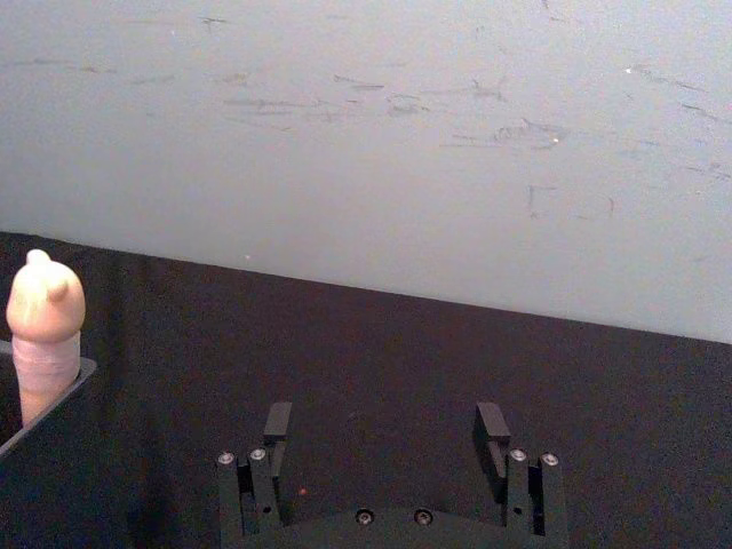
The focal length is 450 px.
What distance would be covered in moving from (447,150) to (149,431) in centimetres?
29.3

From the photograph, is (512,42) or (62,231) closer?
(512,42)

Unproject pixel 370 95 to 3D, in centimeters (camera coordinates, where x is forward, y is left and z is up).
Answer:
(35.4, -0.5, 14.2)

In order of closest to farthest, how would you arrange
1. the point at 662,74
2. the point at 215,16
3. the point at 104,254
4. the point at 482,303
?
the point at 662,74, the point at 215,16, the point at 482,303, the point at 104,254

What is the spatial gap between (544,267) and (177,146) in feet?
1.133

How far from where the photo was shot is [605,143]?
336mm

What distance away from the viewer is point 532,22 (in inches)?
12.18

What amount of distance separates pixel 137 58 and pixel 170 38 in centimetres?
3.8

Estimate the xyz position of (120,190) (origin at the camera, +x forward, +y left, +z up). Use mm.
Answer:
(442, 240, 84)

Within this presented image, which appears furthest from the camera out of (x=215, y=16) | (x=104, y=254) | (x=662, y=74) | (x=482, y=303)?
(x=104, y=254)

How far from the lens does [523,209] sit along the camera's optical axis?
37.2cm

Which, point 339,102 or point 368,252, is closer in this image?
point 339,102

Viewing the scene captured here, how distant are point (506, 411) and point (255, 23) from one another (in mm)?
341

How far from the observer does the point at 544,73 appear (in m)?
0.323

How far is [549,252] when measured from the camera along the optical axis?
0.384 m

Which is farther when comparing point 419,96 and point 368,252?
point 368,252

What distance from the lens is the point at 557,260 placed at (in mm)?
386

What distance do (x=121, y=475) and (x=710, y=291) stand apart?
0.453m

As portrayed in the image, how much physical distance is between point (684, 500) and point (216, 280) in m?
0.383

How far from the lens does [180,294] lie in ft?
1.311

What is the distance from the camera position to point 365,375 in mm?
326

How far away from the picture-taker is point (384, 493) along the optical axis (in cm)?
25.0

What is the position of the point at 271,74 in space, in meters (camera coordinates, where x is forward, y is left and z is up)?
(0.362, 0.074, 0.161)
